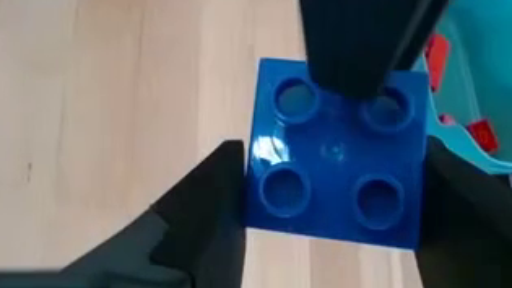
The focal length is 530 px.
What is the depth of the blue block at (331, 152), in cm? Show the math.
Physical size ≈ 3.0 cm
Edge pixels: (251, 145), (422, 161)
Size in the image = √((422 - 251)² + (161 - 145)²) = 172 px
Depth = focal length · physical size / size in the image = 530 · 3.0 / 172 = 9.2 cm
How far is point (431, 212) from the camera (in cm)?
8.2
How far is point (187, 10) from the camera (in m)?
0.407
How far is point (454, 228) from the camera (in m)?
0.075
